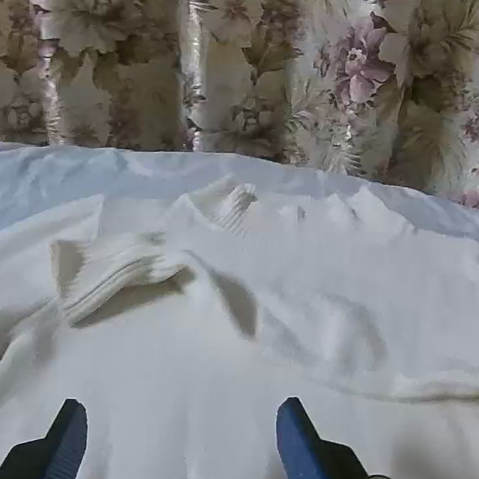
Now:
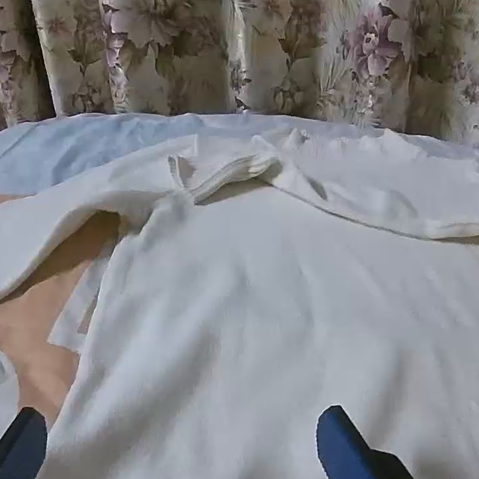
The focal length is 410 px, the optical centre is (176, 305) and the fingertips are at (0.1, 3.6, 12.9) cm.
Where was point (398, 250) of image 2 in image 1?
[343, 421]
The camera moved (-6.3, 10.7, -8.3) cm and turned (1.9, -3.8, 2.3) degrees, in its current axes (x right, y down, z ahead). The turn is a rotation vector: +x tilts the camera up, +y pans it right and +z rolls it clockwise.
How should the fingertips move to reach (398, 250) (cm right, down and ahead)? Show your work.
Match in image 1: (343, 421)
Lens distortion: too large to triangulate
Depth by eye ≈ 26.0 cm
Right of the camera ≈ 15.8 cm
Down from the camera ≈ -4.0 cm
From the fingertips = (right, down, depth) − fingertips = (15.8, -4.0, 26.0) − (0.1, 3.6, 12.9) = (15.7, -7.6, 13.1) cm
If I closed now, would that point be between the fingertips? no
